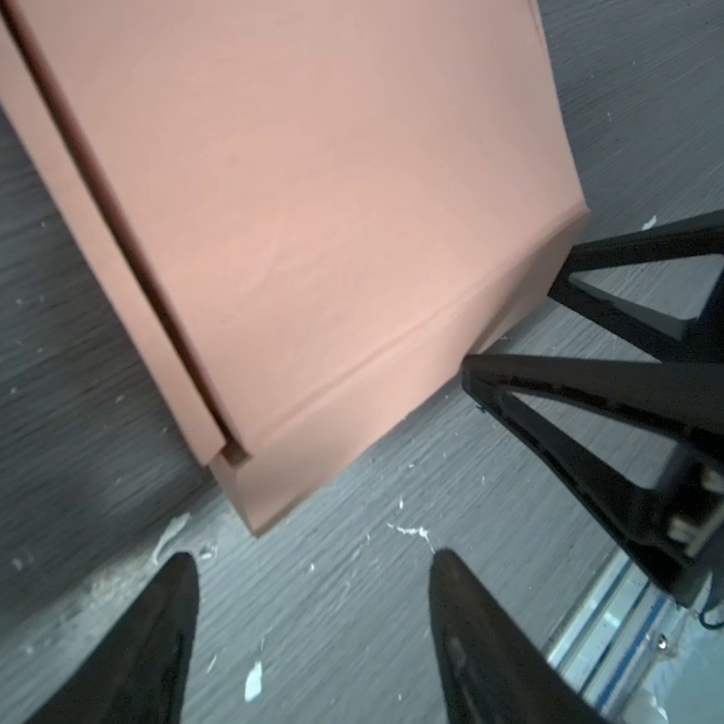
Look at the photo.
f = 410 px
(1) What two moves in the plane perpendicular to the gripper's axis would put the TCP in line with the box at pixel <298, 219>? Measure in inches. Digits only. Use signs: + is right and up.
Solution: [-0.1, 2.8]
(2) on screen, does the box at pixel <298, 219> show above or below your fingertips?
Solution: above
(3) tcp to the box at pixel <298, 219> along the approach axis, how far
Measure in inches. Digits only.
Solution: 1.3
